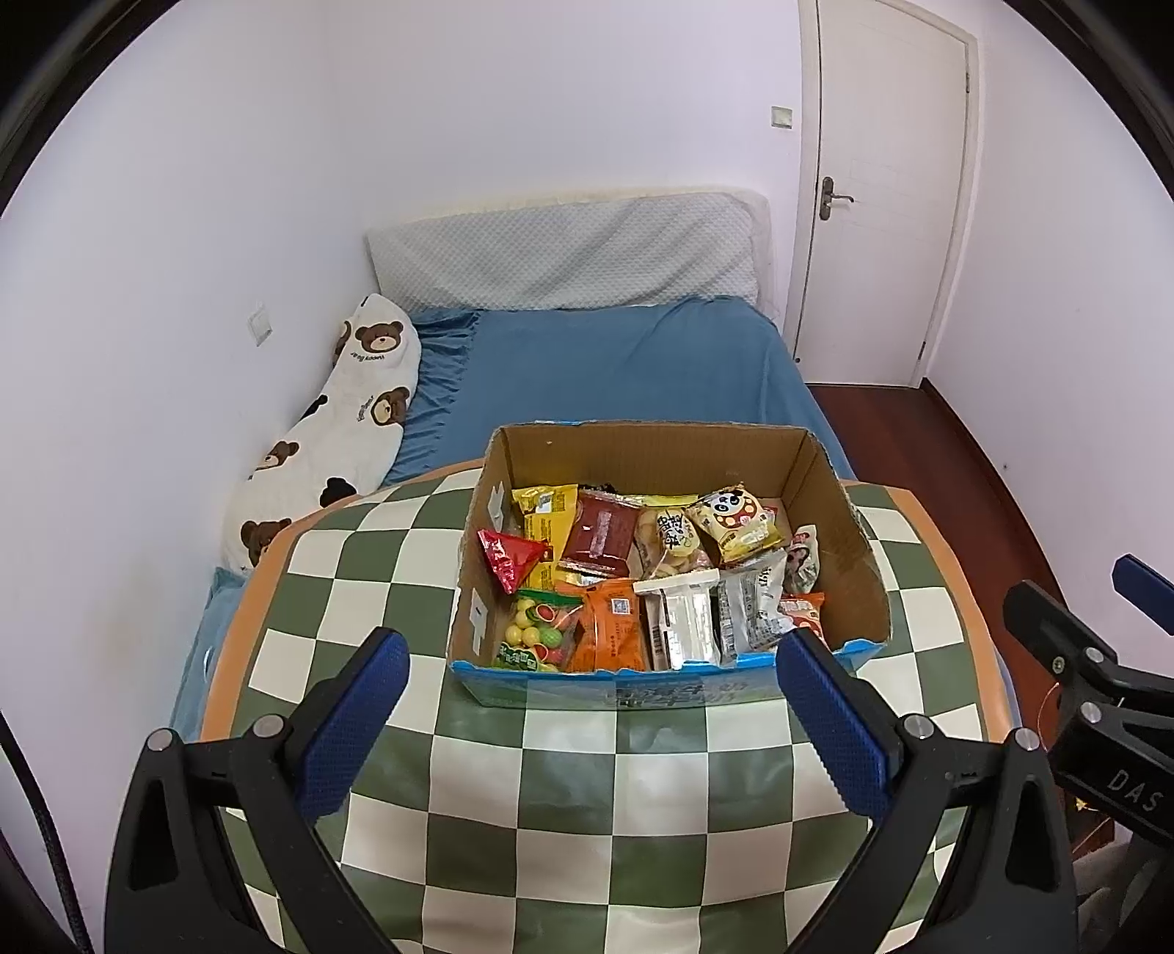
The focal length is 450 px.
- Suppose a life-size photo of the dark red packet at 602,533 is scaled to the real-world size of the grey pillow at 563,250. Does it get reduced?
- no
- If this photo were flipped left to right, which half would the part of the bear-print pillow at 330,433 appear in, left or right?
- right
